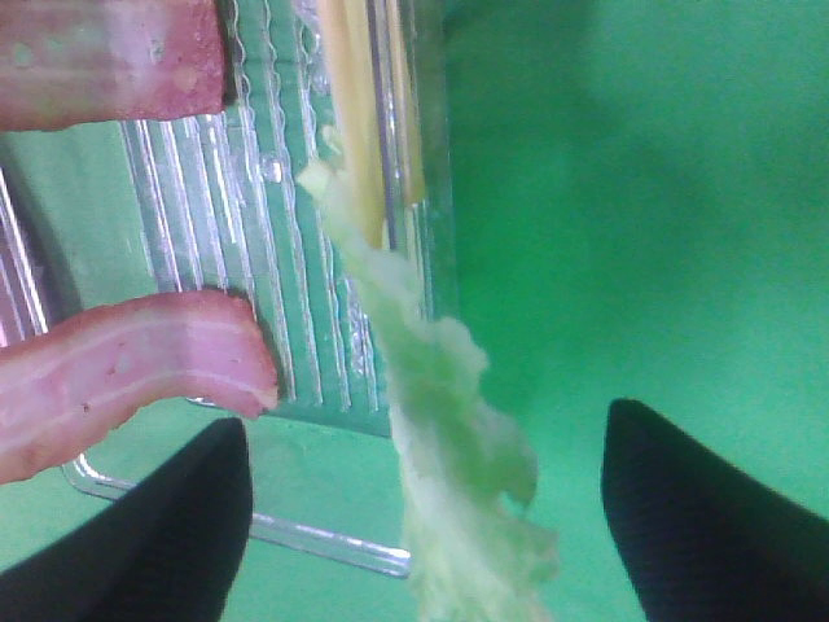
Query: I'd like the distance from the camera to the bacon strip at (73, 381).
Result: That's 8.4 inches.
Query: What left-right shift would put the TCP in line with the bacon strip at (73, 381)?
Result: About 4.3 inches to the left, I think.
